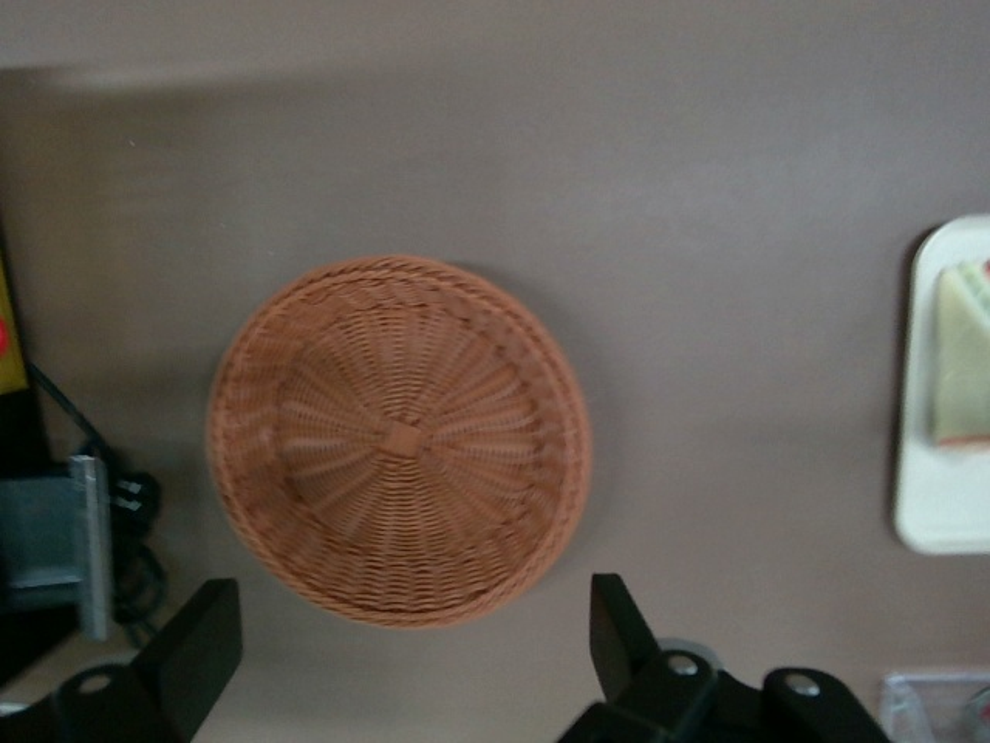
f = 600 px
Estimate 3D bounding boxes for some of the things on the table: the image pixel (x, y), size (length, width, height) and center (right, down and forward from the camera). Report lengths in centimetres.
brown wicker basket: [399, 441]; [28.1, 28.0, 5.9]; [-7.2, 5.7, 47.5] cm

